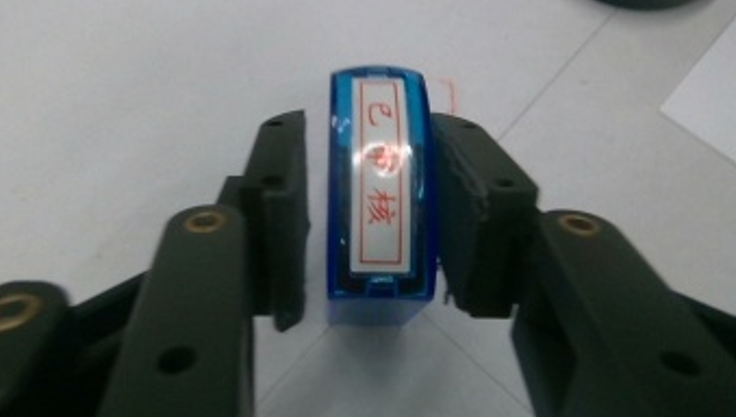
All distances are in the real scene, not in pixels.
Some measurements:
Pixel (129, 24) lies at a distance from pixel (335, 398) of about 0.14 metres.
Comparing how far pixel (682, 98) and pixel (335, 398) are from the camera, the farther is pixel (682, 98).
The range offset of pixel (272, 46) beyond pixel (187, 400) is 0.11 metres.
